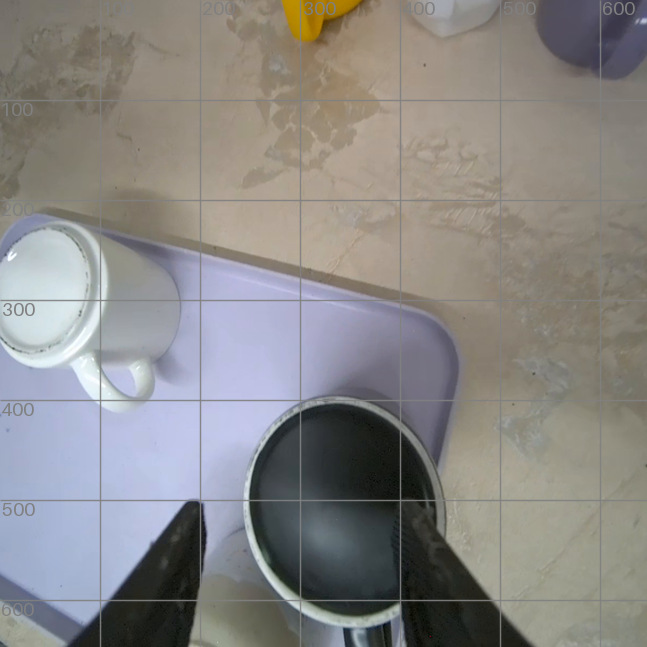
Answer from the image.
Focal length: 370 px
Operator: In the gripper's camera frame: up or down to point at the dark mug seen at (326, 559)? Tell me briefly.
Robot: In the picture, down.
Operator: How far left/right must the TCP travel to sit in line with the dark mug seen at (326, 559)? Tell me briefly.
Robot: Close to 1.2 cm to the right.
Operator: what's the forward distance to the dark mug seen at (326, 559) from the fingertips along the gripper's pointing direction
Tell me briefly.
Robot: Approximately 2.4 cm.
